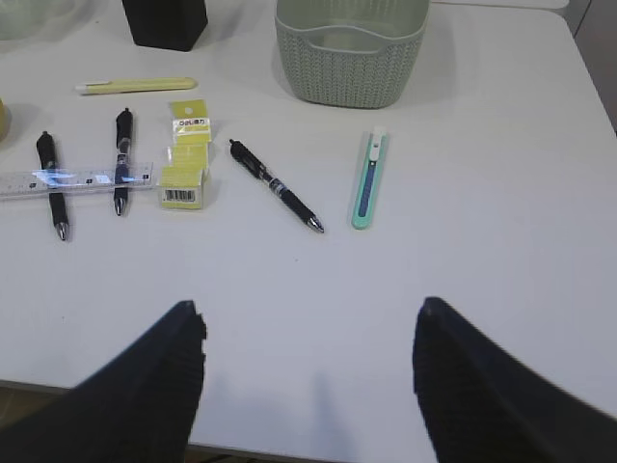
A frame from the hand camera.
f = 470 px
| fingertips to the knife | 33.3 cm |
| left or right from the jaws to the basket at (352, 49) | right |
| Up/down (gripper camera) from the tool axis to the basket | up |
